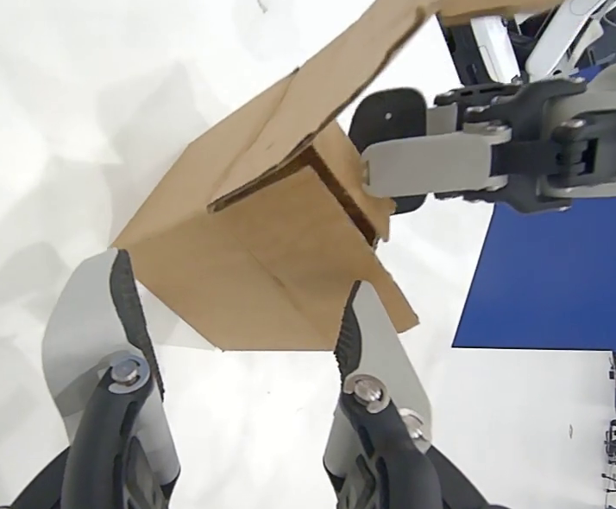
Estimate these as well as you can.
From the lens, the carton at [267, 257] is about 5.7 in away.
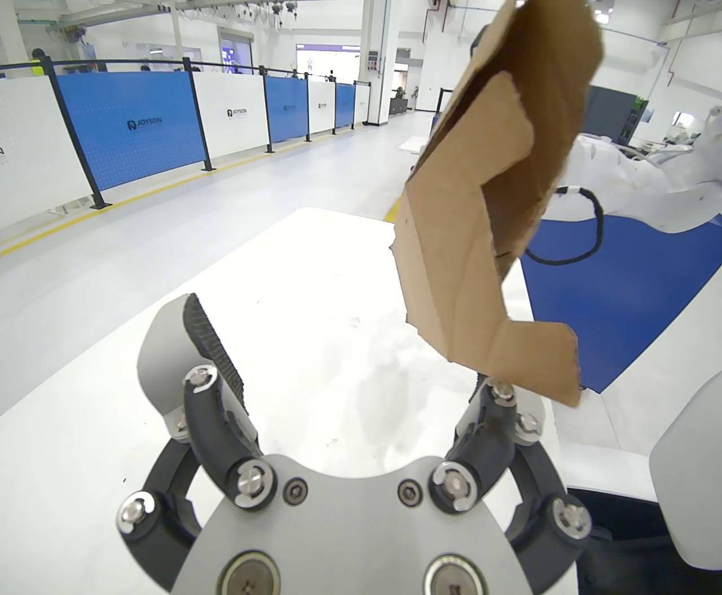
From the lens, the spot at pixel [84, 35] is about 129.5 in away.
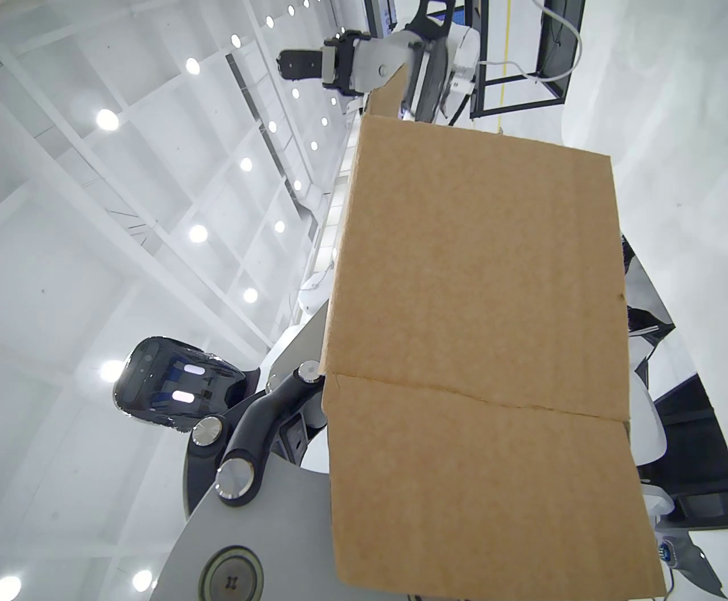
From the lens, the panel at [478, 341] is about 2.4 in away.
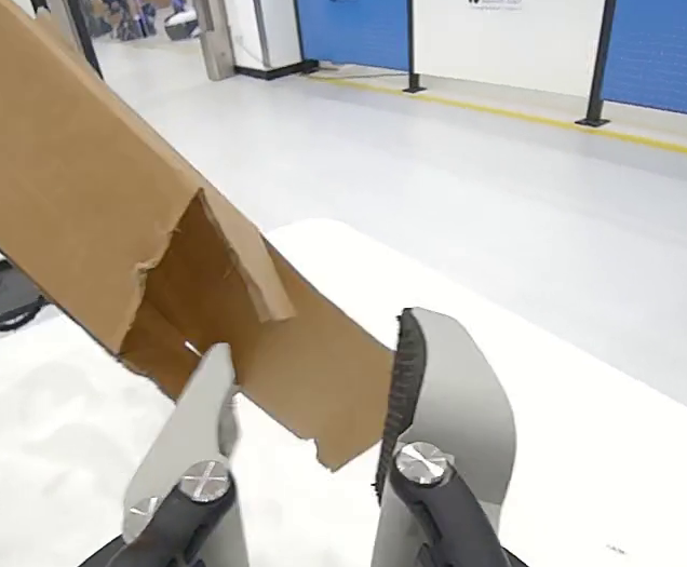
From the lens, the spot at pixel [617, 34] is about 106.7 in away.
